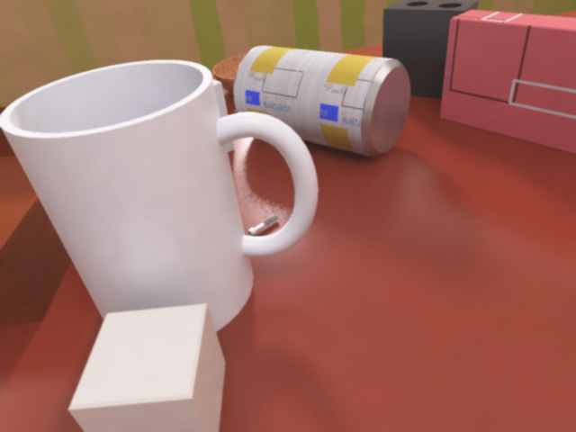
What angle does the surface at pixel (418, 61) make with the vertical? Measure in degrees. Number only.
0
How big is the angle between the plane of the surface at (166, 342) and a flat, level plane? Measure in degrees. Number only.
0
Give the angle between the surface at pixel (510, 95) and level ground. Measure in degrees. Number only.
90
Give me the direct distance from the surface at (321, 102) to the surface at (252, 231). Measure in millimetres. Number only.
103
